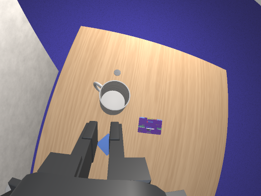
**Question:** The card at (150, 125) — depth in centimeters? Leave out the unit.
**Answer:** 50.4

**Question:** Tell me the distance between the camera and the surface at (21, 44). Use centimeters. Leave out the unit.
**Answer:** 55.9

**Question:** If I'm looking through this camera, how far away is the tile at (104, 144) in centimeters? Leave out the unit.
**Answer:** 45.8

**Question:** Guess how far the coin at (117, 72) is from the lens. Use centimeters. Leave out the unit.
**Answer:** 53.1

